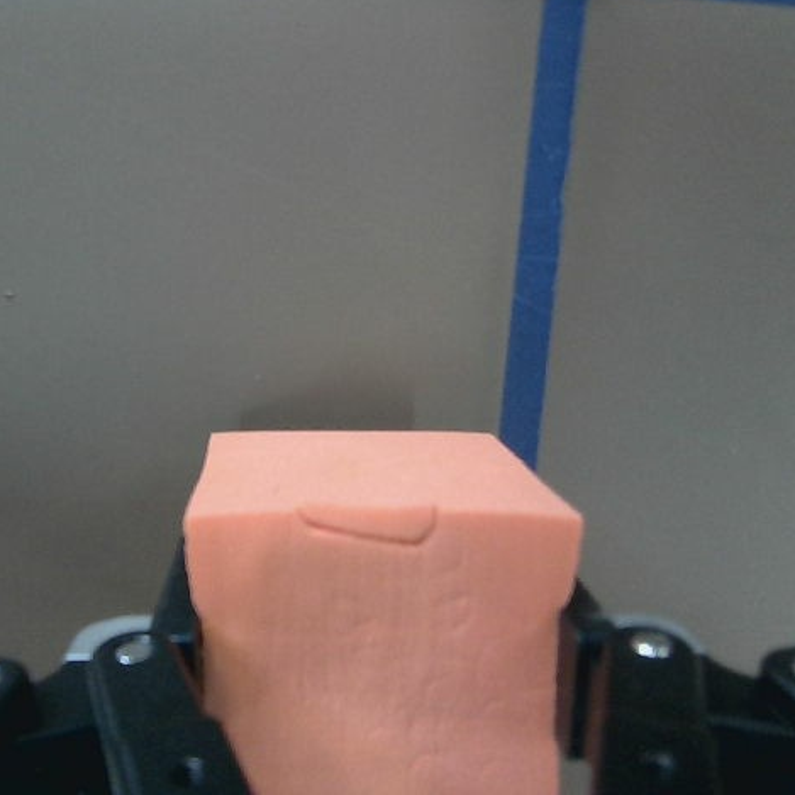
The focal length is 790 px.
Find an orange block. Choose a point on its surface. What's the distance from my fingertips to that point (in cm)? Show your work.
Where the fingertips would meet: at (364, 578), depth ~ 15.9 cm
Orange block: at (382, 578), depth ~ 12.3 cm
Ahead = object depth - fingertip depth = 12.3 - 15.9 = -3.6 cm
Right of the fingertips ~ 0.0 cm
Down from the fingertips ~ -0.9 cm
Straight-line distance = sqrt(ahead**2 + right**2 + down**2) = sqrt((-3.6)**2 + 0.0**2 + (-0.9)**2) = 3.7 cm
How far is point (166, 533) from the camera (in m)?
0.193
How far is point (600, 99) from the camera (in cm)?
18.1
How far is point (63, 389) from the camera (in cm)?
18.7
